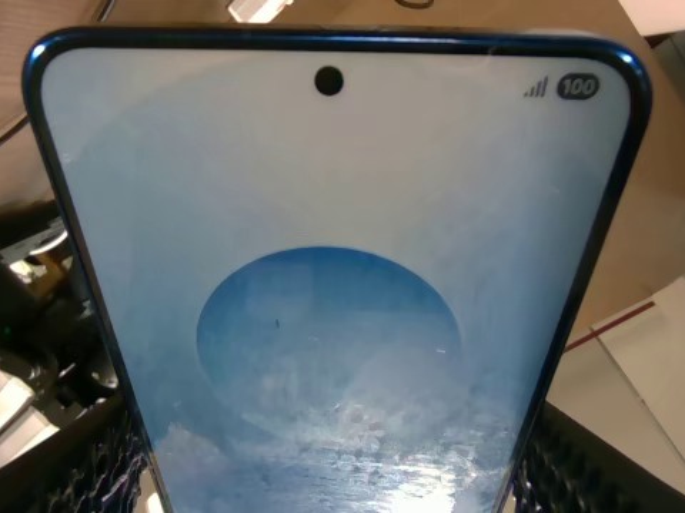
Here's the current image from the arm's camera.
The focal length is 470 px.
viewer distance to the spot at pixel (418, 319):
7.6 cm
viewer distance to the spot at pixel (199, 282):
7.3 cm
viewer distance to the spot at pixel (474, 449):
9.0 cm
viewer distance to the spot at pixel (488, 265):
7.1 cm
